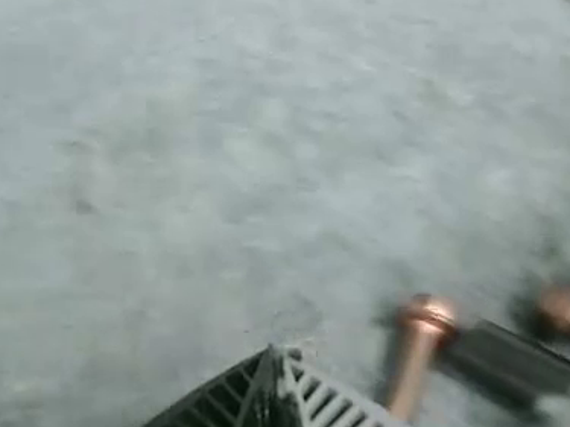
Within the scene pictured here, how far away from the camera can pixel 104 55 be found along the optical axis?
1.171ft

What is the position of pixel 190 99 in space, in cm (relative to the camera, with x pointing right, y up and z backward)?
(-4.3, 5.1, -31.8)

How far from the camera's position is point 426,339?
7.94 inches

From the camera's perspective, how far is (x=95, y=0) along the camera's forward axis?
395 millimetres

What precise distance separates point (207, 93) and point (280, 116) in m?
0.042

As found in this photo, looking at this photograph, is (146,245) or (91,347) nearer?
(91,347)

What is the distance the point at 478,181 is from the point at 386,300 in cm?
6.0

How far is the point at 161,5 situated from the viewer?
377mm

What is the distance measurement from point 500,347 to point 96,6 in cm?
29.9

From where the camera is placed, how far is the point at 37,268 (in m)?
0.270

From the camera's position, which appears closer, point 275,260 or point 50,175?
point 275,260

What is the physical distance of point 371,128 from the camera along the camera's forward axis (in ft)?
0.916

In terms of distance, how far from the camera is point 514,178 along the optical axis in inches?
9.64

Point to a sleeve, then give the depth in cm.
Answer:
[514,360], 18.6 cm

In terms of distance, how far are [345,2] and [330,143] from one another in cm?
9.9

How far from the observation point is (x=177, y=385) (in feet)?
0.722

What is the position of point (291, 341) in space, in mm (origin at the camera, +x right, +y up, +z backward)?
(2, -42, -221)

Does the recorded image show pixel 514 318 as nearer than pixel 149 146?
Yes
